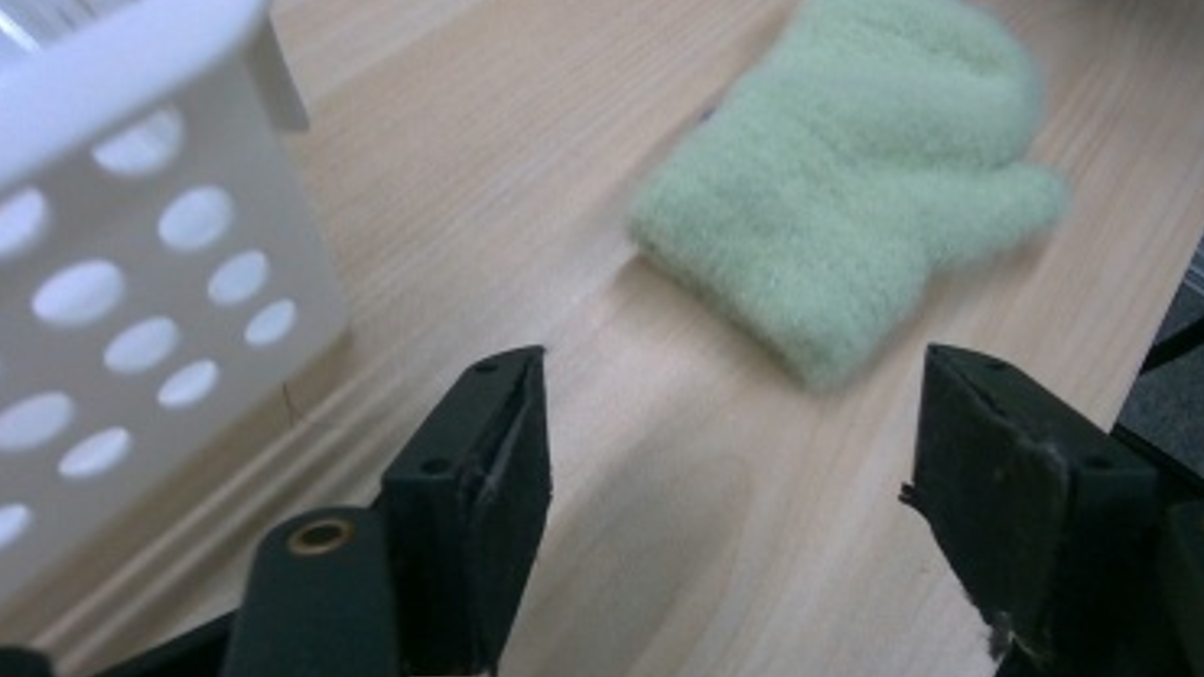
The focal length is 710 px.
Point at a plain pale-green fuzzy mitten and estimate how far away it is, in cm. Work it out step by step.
Pixel: (854, 164)
Endpoints: (747, 73), (961, 263)
Apparent size = √((961 - 747)² + (263 - 73)²) = 286 px
Real size ≈ 6.5 cm
Depth = focal length × real size / apparent size = 710 × 6.5 / 286 = 16.1 cm
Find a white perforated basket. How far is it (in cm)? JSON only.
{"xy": [102, 248], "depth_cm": 7.9}
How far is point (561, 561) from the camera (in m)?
0.13
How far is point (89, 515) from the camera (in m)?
0.11
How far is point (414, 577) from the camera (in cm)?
6.7
